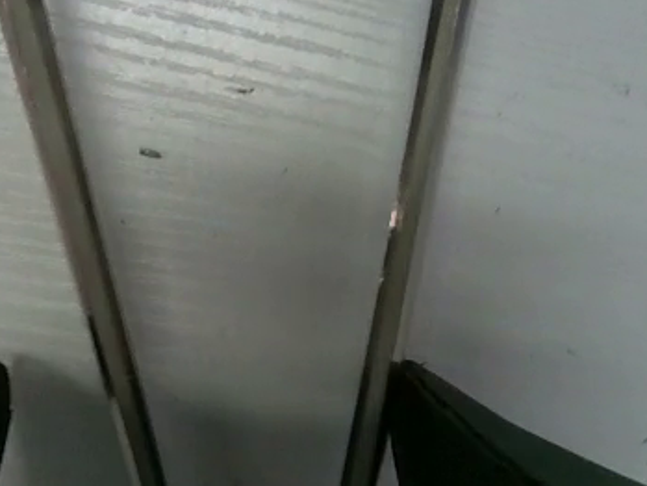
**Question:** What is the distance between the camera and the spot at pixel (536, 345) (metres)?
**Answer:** 0.157 m

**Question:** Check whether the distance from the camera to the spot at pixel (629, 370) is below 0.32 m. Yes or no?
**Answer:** yes

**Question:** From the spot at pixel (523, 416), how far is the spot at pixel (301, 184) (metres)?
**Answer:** 0.068 m

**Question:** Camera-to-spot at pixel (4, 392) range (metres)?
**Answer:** 0.140 m

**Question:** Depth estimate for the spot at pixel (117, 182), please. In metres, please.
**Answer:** 0.143 m

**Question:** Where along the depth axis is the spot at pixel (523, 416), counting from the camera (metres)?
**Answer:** 0.158 m

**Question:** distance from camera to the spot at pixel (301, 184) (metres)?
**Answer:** 0.147 m

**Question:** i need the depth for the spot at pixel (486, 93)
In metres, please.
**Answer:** 0.149 m

